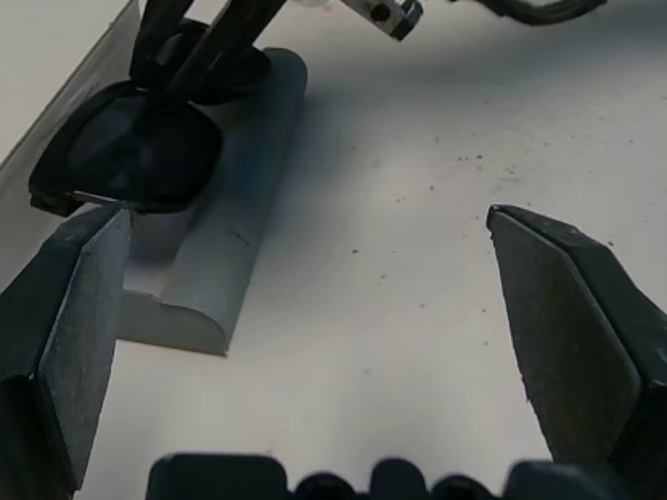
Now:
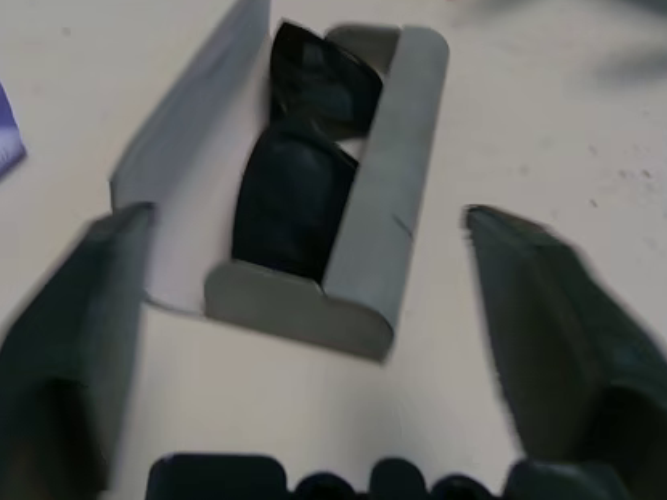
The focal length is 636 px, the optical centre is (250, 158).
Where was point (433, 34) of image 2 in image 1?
[291, 55]
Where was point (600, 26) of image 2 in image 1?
[455, 24]
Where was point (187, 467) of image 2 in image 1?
on the gripper
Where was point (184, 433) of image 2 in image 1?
hidden
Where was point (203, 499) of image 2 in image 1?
on the gripper
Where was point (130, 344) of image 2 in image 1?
on the gripper
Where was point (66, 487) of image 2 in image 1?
on the gripper
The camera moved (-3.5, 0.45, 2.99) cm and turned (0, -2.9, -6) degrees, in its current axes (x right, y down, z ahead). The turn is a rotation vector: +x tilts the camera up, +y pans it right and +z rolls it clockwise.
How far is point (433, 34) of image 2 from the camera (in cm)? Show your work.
Match in image 1: (291, 55)
Lens distortion: small
With the camera's turn undone = (291, 55) rotated by (0, 2.9, 6) degrees = (334, 61)
Parallax in x = 334 - 433 = -99 px
Pixels from centre = 334 - 250 = 84 px
Depth = (focal length * move right - pixels from centre * move ahead) / parallax = (636 * (-3.5) - 84 * 2.99) / (-99) = (-2226 - 251.16) / (-99) = -2477.16 / (-99) = 25.0 cm
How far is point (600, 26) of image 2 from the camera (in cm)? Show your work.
Match in image 1: (455, 24)
Lens distortion: small
With the camera's turn undone = (455, 24) rotated by (0, 2.9, 6) degrees = (504, 46)
Parallax in x = 504 - 600 = -96 px
Pixels from centre = 504 - 250 = 254 px
Depth = (focal length * move right - pixels from centre * move ahead) / parallax = (636 * (-3.5) - 254 * 2.99) / (-96) = (-2226 - 759.46) / (-96) = -2985.46 / (-96) = 31.1 cm
